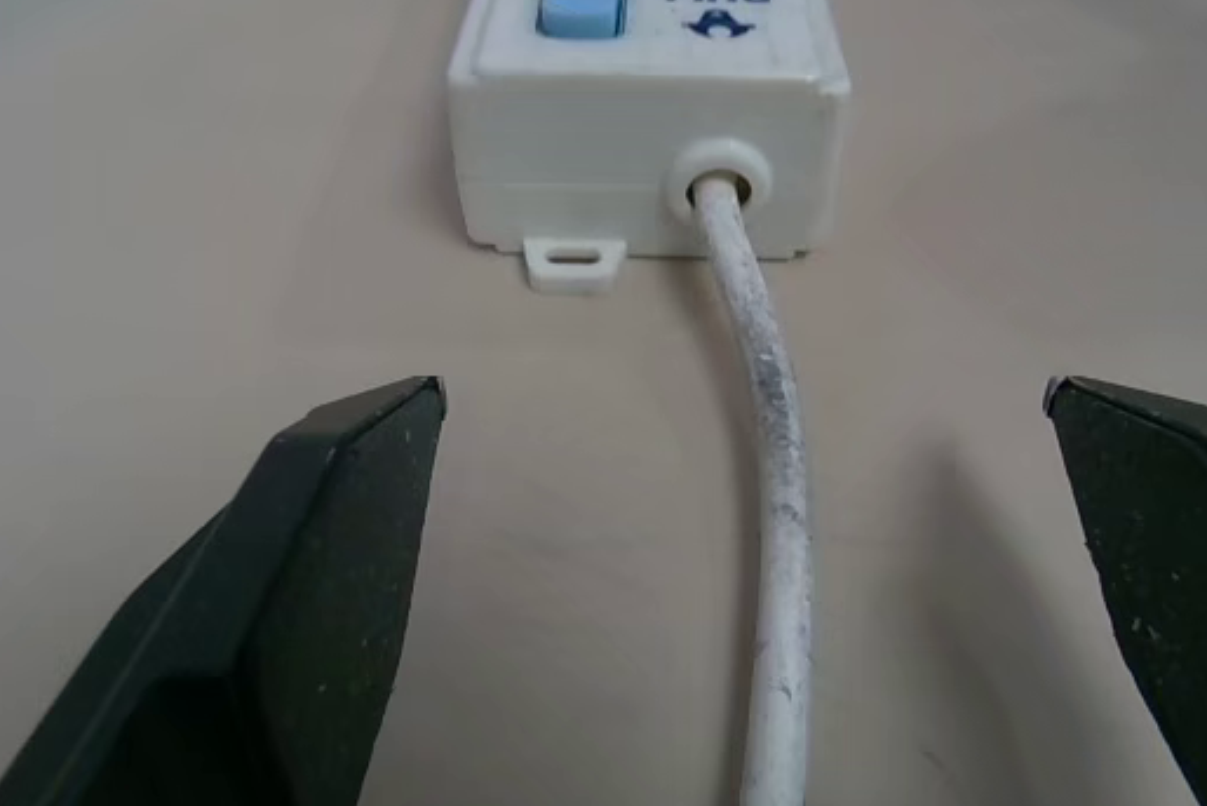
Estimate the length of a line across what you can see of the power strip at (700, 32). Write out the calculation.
Physical span ≈ 5.2 cm
Opposite edges: (461, 32), (834, 32)
Span in pixels = 834 − 461 = 373 px
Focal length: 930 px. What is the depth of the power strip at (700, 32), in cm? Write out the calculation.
Depth = focal length × physical span ÷ span in pixels = 930 × 5.2 ÷ 373 = 13.0 cm
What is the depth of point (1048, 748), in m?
0.095
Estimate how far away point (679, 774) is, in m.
0.092
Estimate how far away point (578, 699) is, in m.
0.097
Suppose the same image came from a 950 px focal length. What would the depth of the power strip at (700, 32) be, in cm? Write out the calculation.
Depth = focal length × physical span ÷ span in pixels = 950 × 5.2 ÷ 373 = 13.2 cm
